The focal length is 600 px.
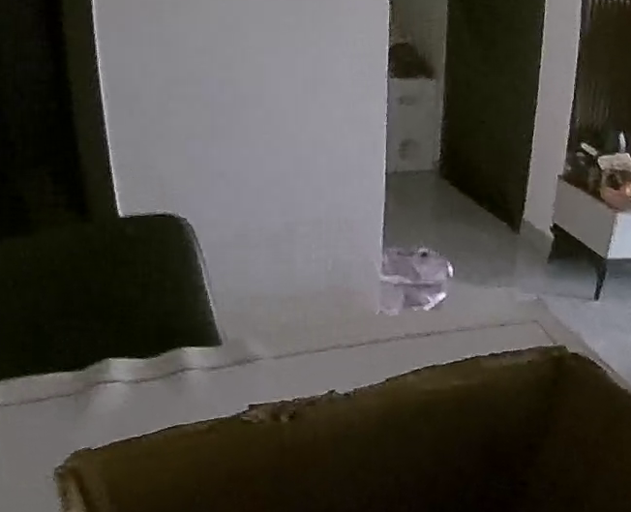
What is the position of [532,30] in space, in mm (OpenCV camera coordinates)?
(950, -1084, 2466)

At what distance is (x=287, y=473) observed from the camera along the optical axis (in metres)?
0.230

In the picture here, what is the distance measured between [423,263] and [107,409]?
1.446 m

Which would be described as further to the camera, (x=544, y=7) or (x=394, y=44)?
(x=394, y=44)

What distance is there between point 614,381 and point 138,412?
359mm

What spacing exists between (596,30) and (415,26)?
1.593 meters

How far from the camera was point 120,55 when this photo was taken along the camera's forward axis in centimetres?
110.1

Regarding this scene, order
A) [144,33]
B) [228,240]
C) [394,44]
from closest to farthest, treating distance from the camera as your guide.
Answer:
[144,33], [228,240], [394,44]

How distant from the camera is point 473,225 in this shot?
9.263ft

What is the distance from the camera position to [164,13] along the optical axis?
1.091 m

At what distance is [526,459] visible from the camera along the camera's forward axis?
11.17 inches

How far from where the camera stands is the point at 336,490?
24.5 centimetres

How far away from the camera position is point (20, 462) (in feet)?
1.315

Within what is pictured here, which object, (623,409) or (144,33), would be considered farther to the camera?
(144,33)

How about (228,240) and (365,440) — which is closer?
(365,440)

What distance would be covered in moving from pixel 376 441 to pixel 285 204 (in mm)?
1116

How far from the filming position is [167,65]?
3.735ft

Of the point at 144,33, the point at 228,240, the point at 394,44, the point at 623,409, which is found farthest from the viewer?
the point at 394,44

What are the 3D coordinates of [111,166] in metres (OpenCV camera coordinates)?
(-0.414, -0.202, 1.185)

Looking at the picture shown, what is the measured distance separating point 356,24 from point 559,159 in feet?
4.910

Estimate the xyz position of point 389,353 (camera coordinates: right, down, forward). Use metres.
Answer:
(0.066, 0.087, 0.527)

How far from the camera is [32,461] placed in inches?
15.86

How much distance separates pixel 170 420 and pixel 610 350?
1753mm
